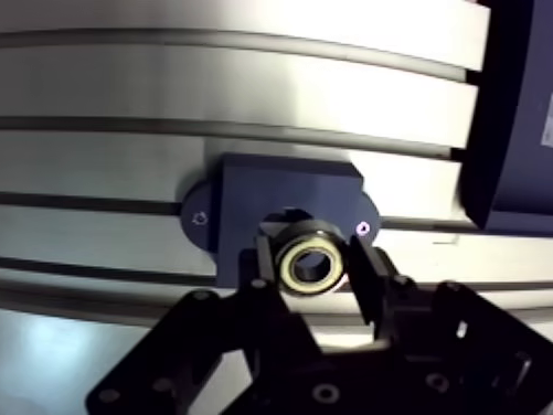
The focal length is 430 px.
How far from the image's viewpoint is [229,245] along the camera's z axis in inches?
9.10

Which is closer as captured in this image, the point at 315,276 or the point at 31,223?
the point at 315,276

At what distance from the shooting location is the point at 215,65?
0.213 m

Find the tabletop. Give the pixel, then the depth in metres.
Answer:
[48,98], 0.207 metres

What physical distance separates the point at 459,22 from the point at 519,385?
19.9 centimetres

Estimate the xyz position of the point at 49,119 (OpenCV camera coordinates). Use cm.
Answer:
(-13.2, -5.2, 21.9)

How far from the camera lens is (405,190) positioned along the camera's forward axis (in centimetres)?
25.6

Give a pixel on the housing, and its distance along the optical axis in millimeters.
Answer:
(257, 199), 222 millimeters

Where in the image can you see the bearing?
(310, 265)

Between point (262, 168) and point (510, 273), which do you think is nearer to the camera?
point (262, 168)

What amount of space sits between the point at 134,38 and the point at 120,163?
0.072m

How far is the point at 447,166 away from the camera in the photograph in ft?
0.828

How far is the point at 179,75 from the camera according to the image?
213 millimetres

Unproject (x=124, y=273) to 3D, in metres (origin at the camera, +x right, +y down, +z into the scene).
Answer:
(-0.100, 0.044, 0.266)

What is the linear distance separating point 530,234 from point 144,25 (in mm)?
270

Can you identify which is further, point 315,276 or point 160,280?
point 160,280

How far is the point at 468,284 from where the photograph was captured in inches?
11.82

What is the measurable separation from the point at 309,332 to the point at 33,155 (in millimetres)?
200

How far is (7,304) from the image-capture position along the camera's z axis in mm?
251

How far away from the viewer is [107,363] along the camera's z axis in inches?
10.88
